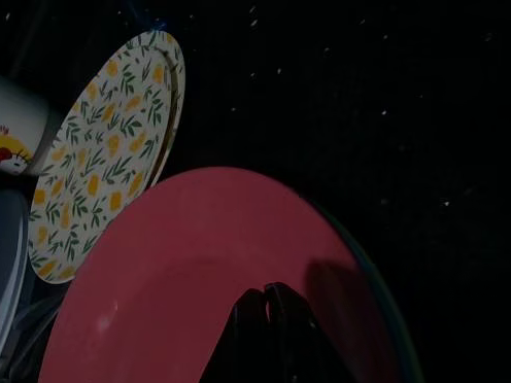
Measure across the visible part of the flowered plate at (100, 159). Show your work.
Actual size ≈ 19.5 cm
Endpoints: (41, 278), (156, 49)
Size in the image = √((156 - 41)² + (278 - 49)²) = 256 px
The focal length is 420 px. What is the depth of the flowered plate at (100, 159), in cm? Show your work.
Distance from the camera = focal length · actual size / size in the image = 420 · 19.5 / 256 = 32.0 cm
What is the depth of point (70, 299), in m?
0.235
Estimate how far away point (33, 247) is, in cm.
35.3
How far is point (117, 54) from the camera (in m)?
0.348
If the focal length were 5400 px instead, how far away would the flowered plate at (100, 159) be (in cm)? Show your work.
Distance from the camera = focal length · actual size / size in the image = 5400 · 19.5 / 256 = 411.3 cm
